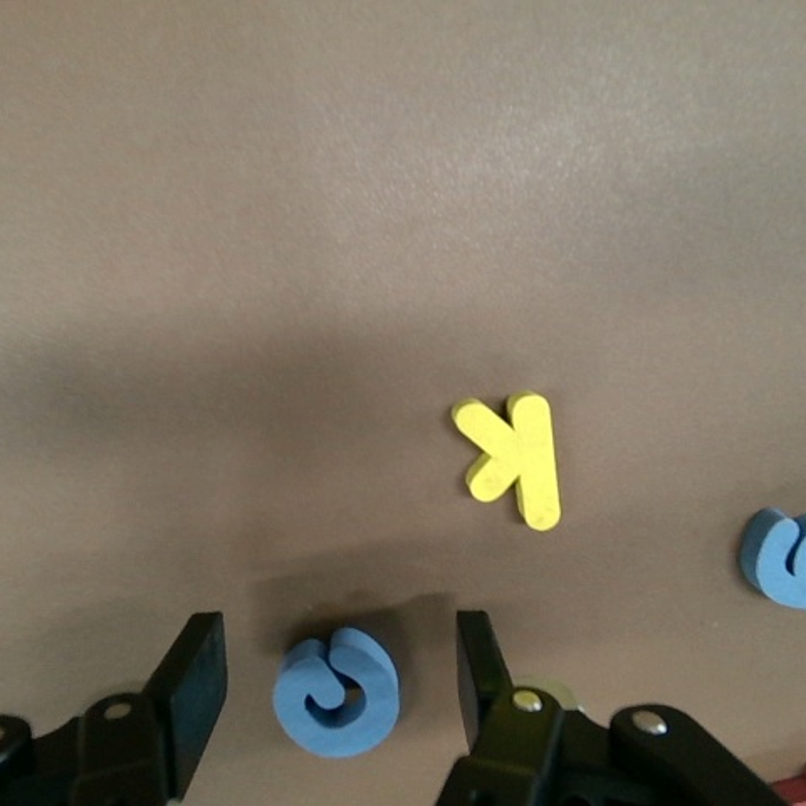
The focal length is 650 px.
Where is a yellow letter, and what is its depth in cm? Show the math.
Position in the image: (518, 457)
Endpoints: (468, 470), (555, 458)
Span in pixels = √((555 − 468)² + (470 − 458)²) = 88 px
Actual span ≈ 2.1 cm
Distance from the camera = focal length × actual span ÷ span in pixels = 650 × 2.1 ÷ 88 = 15.5 cm
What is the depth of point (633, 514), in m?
0.164
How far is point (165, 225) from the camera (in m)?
0.149
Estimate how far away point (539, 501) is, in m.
0.155
